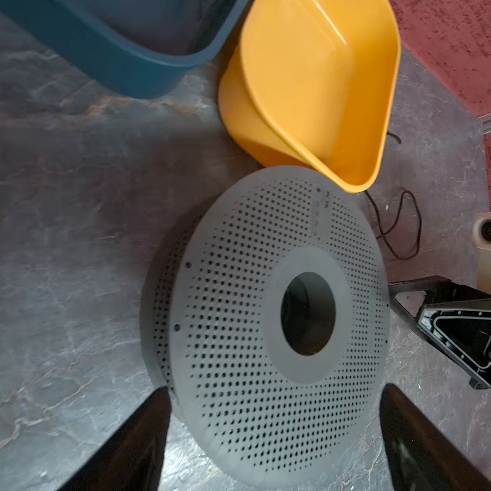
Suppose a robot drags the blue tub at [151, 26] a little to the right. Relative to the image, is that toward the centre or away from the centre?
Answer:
toward the centre
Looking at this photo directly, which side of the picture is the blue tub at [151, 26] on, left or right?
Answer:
left
